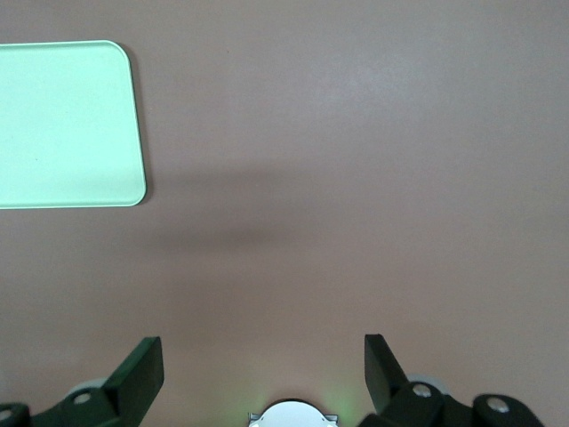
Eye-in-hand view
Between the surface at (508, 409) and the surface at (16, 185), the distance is 29.6 inches.
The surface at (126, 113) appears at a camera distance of 22.1 inches.
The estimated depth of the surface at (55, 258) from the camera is 25.2 inches.
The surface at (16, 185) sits 23.8 inches from the camera.
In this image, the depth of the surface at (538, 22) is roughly 19.7 inches.
